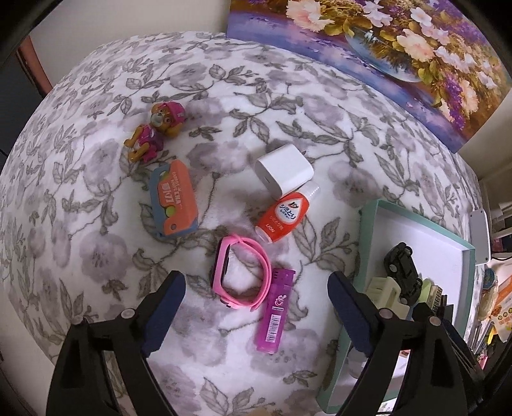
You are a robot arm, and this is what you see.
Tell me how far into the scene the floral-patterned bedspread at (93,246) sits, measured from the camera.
approx. 157 millimetres
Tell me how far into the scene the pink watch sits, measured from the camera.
approx. 164 millimetres
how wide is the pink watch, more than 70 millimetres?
no
